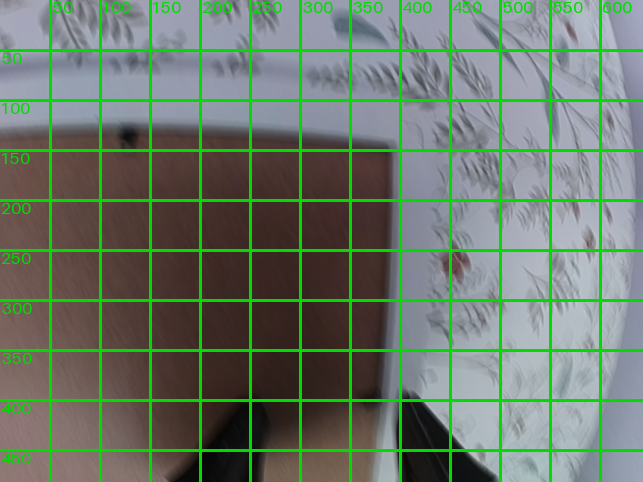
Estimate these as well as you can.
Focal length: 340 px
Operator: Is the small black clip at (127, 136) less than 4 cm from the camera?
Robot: no
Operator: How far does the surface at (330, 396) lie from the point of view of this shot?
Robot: 10.3 cm
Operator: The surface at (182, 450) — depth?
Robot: 8.7 cm
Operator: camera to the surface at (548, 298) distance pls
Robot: 16.0 cm
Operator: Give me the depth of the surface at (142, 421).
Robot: 8.3 cm
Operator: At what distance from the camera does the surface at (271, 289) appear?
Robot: 9.5 cm
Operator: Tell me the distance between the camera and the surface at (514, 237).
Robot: 14.5 cm
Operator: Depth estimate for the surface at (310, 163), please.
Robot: 9.6 cm
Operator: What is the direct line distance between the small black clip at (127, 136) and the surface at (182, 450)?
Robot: 9.4 cm
